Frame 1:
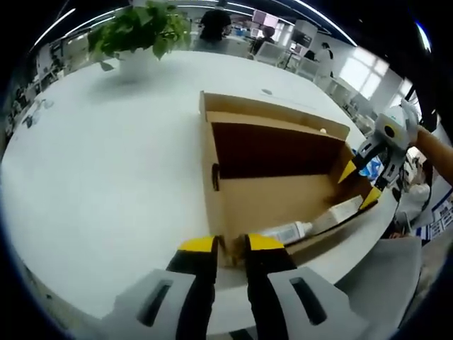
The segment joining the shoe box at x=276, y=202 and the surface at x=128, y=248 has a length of 230 mm.
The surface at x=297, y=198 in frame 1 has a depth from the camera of 244 mm.
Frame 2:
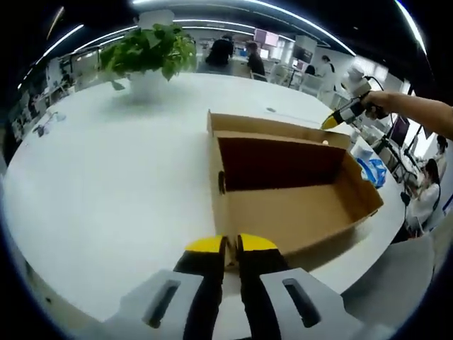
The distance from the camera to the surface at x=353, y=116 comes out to 246 mm.
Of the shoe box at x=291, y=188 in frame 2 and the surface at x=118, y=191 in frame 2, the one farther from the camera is the shoe box at x=291, y=188 in frame 2.
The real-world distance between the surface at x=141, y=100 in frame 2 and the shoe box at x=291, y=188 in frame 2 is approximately 556 mm.
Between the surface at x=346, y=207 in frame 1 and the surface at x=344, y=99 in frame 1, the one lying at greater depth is the surface at x=344, y=99 in frame 1.
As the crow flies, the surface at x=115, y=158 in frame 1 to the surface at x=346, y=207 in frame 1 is 393 mm.
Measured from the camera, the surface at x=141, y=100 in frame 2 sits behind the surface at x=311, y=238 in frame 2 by 242 mm.
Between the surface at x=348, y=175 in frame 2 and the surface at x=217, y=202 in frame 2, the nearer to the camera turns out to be the surface at x=217, y=202 in frame 2.
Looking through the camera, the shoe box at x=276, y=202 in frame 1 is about 229 mm away.
